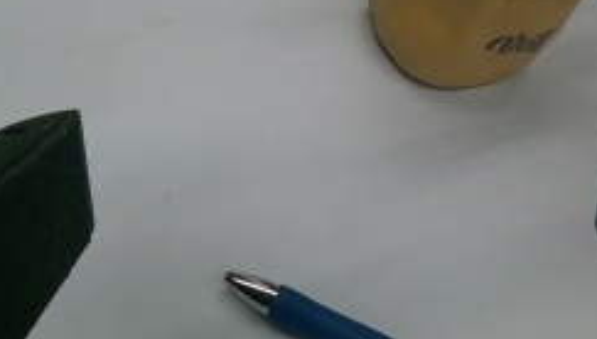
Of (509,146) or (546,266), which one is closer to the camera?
(546,266)

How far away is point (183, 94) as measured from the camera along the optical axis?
0.656 ft

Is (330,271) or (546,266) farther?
(546,266)

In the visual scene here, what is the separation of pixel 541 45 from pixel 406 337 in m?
0.13

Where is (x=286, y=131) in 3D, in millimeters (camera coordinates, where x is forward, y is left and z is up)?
(202, 5, 15)

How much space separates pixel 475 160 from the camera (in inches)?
8.53

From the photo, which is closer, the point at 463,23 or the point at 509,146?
the point at 463,23

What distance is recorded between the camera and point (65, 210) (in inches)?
3.29

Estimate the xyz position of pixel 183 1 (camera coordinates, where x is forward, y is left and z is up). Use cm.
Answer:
(22.5, 5.0, 7.2)

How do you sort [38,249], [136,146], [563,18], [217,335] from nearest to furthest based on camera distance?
1. [38,249]
2. [217,335]
3. [136,146]
4. [563,18]

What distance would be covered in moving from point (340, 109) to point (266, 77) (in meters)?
0.03

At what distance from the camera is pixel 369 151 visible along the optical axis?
8.14 inches

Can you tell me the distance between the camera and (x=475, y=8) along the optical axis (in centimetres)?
19.3

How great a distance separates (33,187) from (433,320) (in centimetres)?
13.9

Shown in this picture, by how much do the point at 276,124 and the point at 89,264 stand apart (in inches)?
3.20

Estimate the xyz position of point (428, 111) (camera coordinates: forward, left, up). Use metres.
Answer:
(0.224, -0.055, 0.025)

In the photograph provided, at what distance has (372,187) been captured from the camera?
19.8 centimetres

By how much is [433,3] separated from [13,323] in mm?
180

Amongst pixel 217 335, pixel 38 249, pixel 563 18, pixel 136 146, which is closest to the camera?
pixel 38 249

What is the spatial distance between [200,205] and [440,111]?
11.1 cm

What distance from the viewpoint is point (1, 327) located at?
7.0 centimetres

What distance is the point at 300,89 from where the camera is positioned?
0.21m

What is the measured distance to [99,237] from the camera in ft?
0.54
